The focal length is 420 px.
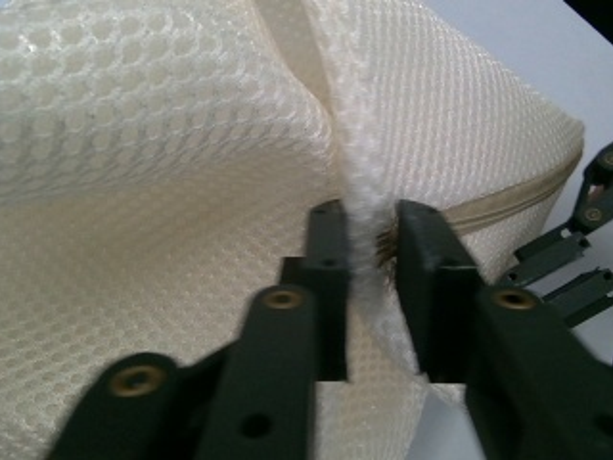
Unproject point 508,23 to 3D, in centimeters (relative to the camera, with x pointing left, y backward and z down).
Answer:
(-16.1, -32.0, -16.4)

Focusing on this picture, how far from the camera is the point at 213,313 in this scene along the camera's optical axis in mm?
155

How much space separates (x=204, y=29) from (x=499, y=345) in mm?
87

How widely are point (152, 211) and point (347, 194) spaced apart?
0.247 feet

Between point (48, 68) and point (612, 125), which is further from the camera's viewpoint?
point (612, 125)

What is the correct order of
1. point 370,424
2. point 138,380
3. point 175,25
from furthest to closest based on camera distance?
point 370,424
point 175,25
point 138,380

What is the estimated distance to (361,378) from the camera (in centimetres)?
12.1

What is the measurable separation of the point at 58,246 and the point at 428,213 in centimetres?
13.8

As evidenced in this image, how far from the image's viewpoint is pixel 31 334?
0.513 feet

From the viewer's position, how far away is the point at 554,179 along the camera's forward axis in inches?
6.35

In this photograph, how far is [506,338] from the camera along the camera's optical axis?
0.060 metres

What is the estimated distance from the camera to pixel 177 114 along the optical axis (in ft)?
0.308

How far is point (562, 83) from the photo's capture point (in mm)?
313

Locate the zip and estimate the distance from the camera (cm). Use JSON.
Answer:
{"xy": [522, 194], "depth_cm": 15.6}

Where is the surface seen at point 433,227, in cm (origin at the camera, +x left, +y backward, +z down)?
(-3.0, -9.5, -0.1)

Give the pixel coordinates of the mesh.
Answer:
[364,181]

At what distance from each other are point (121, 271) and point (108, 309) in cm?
1.6

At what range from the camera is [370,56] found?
13.4 centimetres
